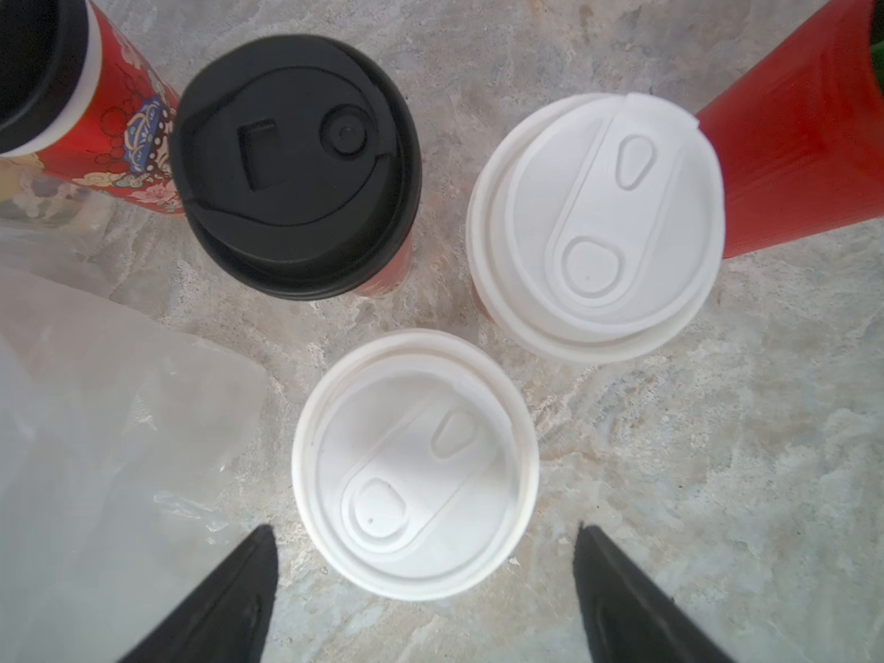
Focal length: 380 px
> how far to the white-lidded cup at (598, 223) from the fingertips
Straight-line range from the fingertips to the white-lidded cup at (598, 223): 107 mm.
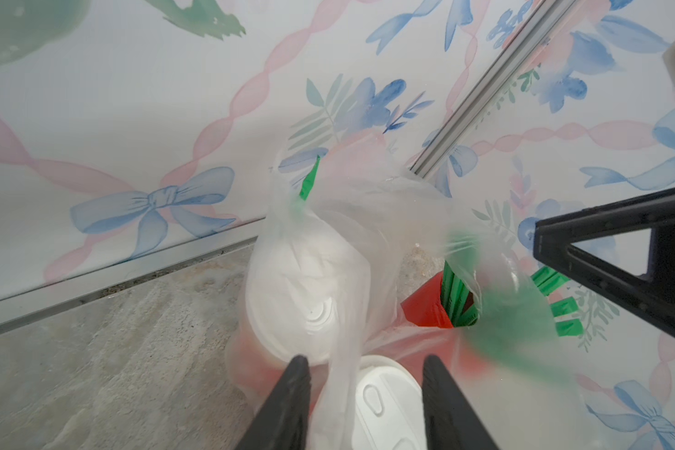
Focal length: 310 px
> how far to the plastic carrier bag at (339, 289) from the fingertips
Straight-line range from the fingertips to the plastic carrier bag at (339, 289): 126 mm.
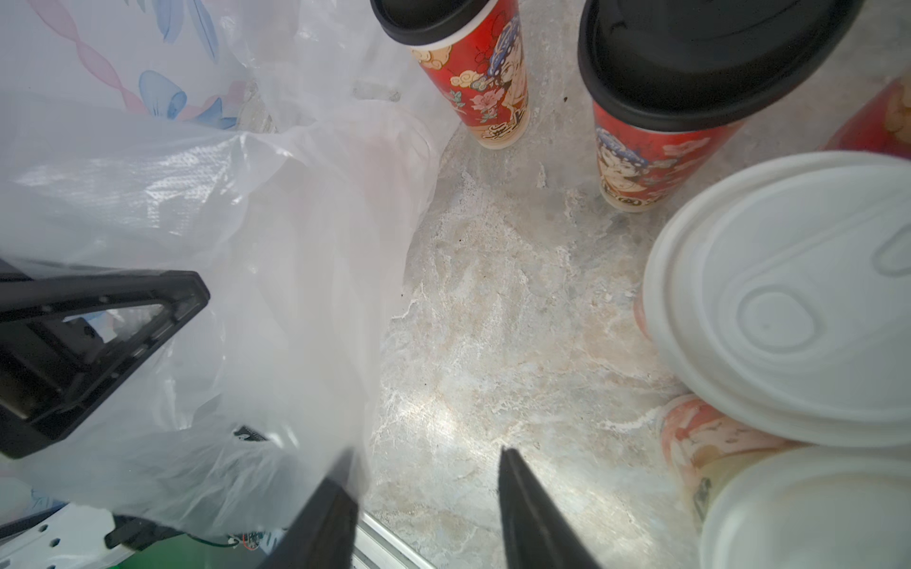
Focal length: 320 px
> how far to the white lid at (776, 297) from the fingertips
Straight-line range from the fingertips to the white lid at (776, 297): 118 mm.
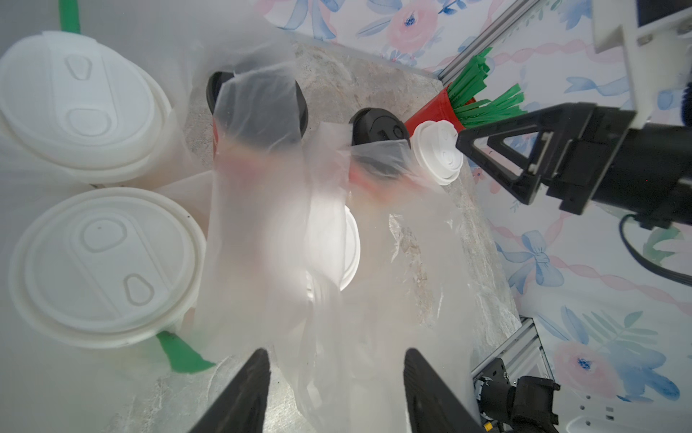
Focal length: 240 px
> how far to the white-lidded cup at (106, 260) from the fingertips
Straight-line range from the fingertips to the white-lidded cup at (106, 260): 137 mm.
